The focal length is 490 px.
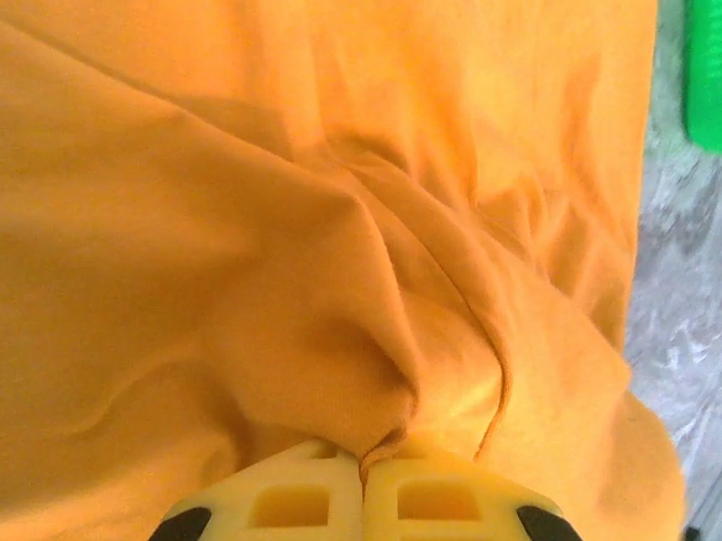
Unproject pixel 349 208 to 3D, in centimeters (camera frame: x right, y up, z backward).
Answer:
(-0.3, 1.5, -11.6)

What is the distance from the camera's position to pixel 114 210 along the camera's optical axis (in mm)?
105

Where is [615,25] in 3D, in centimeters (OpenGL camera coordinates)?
(12.7, 12.3, -24.3)

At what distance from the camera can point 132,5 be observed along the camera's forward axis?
10.4 cm

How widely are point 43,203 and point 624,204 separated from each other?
0.889 feet

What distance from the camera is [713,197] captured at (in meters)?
0.414

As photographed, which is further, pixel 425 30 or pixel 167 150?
pixel 425 30

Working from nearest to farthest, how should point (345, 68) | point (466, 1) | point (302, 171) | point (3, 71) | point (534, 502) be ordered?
point (534, 502) < point (3, 71) < point (302, 171) < point (345, 68) < point (466, 1)

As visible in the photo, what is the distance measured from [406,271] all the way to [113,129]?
77mm

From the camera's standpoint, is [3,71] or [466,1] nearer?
[3,71]

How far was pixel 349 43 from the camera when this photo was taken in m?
0.142

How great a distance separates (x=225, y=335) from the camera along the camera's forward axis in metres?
0.116

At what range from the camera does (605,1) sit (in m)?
0.234

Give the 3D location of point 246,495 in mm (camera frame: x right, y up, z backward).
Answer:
(-16, -31, -66)

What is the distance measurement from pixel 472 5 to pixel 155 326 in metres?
0.151

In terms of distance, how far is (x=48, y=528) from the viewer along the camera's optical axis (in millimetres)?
98

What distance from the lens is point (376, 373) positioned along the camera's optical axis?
99mm

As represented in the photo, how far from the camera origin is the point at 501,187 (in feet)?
0.624

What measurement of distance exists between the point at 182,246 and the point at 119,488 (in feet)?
0.182

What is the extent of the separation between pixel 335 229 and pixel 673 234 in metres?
0.337

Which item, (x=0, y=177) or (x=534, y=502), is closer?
(x=534, y=502)

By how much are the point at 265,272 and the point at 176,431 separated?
43 millimetres

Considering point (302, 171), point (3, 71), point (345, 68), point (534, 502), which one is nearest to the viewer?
point (534, 502)
